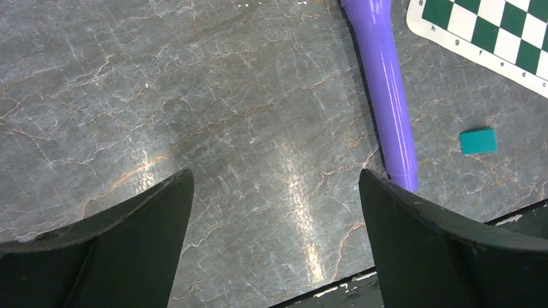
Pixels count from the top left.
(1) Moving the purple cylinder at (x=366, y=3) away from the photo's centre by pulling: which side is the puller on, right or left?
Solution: right
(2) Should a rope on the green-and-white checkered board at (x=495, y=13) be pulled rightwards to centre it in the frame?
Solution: no
